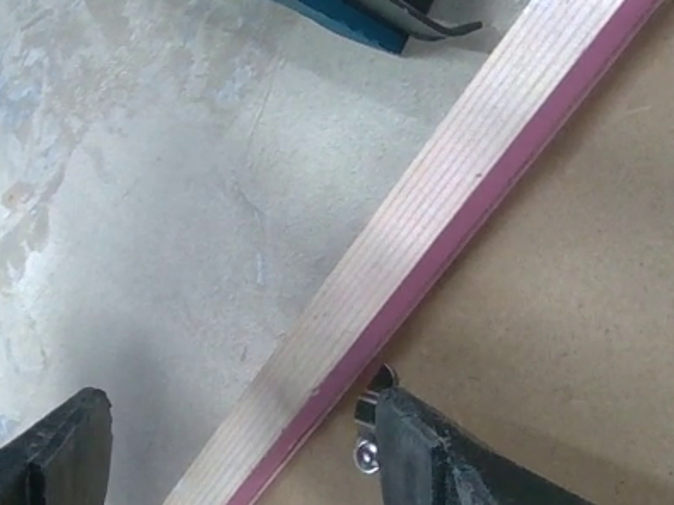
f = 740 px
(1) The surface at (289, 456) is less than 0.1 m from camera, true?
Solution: No
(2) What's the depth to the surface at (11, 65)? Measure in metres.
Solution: ~0.320 m
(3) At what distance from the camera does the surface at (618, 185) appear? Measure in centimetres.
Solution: ~14.0 cm
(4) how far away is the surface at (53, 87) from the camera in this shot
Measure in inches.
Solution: ~11.5 in
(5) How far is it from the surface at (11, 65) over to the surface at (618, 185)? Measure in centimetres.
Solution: ~27.3 cm
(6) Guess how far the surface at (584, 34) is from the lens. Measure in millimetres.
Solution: ~134 mm
